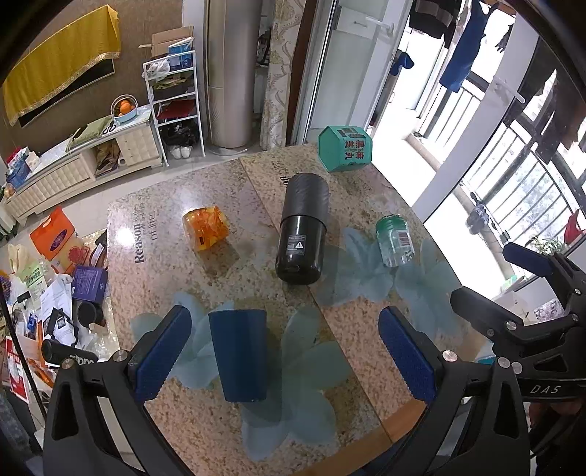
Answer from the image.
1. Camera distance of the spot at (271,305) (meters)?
about 0.322 m
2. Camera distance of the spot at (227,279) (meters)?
about 0.333 m
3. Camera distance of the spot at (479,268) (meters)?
about 1.404 m
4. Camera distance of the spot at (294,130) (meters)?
about 1.531 m
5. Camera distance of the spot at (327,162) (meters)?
about 0.477 m
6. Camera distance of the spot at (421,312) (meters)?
about 0.343 m
